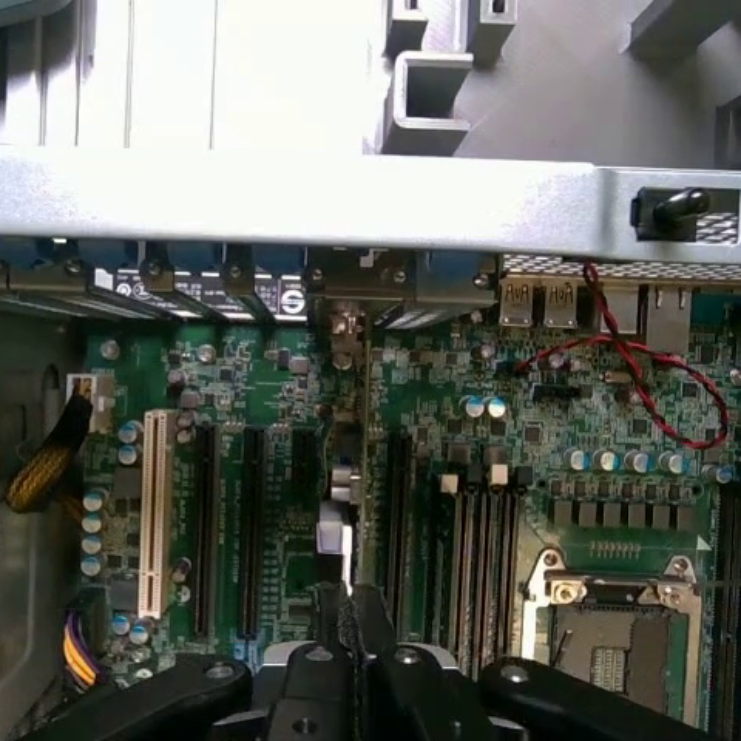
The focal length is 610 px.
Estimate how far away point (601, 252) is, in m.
0.110
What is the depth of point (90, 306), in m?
0.204
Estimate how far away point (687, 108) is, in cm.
27.1
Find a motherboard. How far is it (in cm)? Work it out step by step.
Location: (522, 513)
Opposite edges: (86, 492), (719, 510)
Span in the image = √((719 - 86)² + (510 - 492)²) = 633 px
True span ≈ 27.3 cm
Depth = focal length × true span / span in the image = 610 × 27.3 / 633 = 26.3 cm
